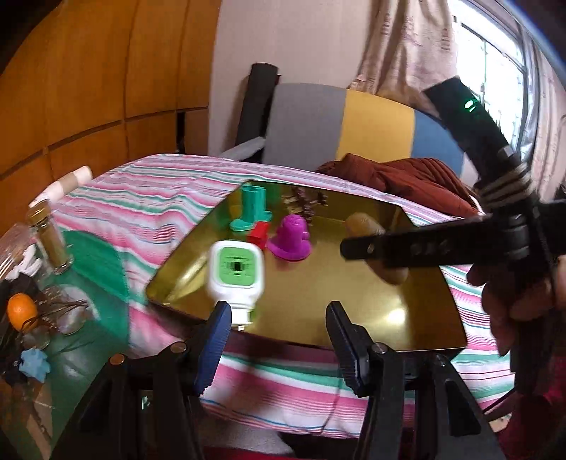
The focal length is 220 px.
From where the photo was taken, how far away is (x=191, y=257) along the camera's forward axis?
22.8 cm

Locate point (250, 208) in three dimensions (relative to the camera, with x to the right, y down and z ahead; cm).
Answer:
(-4.1, -5.6, 31.1)

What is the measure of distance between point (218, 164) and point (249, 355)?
0.557 meters

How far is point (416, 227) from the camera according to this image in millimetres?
90

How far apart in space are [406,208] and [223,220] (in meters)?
0.433

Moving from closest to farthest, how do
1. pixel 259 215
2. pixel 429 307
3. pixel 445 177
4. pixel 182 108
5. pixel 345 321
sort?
1. pixel 345 321
2. pixel 429 307
3. pixel 259 215
4. pixel 445 177
5. pixel 182 108

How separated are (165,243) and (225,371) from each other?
19.4 centimetres

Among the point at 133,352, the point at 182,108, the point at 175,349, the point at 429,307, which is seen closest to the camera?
the point at 175,349

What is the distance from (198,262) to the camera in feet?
0.793

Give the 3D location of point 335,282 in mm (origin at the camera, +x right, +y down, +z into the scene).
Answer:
(66, 42, 246)

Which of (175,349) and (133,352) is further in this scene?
(133,352)

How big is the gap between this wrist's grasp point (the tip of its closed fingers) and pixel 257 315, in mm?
81

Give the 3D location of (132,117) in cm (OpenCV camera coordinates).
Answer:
(-62.4, -55.3, 65.0)

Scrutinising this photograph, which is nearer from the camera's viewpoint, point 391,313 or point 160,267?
point 160,267

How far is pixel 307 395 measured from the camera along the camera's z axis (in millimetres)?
146

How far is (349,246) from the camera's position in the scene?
6.43 inches

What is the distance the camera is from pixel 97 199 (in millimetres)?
379

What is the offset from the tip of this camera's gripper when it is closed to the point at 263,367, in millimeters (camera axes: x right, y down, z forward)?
(-12, 66, 32)

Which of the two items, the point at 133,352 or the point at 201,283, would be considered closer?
the point at 133,352

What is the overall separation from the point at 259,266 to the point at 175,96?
3.889 ft

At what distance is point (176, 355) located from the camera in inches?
2.71

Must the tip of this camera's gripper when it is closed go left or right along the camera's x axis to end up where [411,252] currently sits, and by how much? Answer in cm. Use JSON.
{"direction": "right", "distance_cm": 6.5}

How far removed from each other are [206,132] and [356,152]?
1.009 m

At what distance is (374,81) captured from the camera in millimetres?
883

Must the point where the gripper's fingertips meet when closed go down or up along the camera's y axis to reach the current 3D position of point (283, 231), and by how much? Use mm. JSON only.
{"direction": "up", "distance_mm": 53}

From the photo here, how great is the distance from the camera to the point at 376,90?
3.002ft

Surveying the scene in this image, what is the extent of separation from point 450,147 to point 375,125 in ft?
1.540
